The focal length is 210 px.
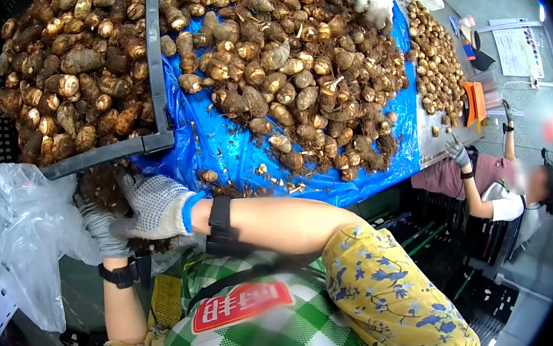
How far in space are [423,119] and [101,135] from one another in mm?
990

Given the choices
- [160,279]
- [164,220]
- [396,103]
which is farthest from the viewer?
[160,279]

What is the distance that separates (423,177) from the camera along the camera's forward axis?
99.5 centimetres

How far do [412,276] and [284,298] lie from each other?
0.444ft

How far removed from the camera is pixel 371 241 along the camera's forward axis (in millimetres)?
205

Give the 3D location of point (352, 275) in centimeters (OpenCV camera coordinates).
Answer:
(7.7, 10.3, 18.4)

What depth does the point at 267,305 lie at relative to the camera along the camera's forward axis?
189 mm

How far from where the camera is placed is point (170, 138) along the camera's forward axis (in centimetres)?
18.9

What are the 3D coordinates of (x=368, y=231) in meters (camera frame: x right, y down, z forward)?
(0.106, 0.068, 0.219)

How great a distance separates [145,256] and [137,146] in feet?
0.711

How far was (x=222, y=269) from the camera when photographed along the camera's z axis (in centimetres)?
32.7

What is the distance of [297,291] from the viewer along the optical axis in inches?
8.46

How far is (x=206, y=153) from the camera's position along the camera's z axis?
0.405m

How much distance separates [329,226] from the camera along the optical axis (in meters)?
0.254

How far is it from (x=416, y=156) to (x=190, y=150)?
720 millimetres

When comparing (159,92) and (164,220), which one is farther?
(164,220)

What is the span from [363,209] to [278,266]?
5.071 ft

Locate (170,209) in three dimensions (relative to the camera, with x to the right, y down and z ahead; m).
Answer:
(-0.134, 0.047, 0.240)

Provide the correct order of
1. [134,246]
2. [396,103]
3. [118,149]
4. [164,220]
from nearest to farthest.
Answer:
[118,149] → [164,220] → [134,246] → [396,103]

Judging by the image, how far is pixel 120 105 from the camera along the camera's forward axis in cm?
29.4

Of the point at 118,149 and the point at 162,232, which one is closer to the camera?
the point at 118,149

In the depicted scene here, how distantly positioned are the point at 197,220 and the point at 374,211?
5.862 ft

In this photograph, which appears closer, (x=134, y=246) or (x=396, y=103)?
(x=134, y=246)
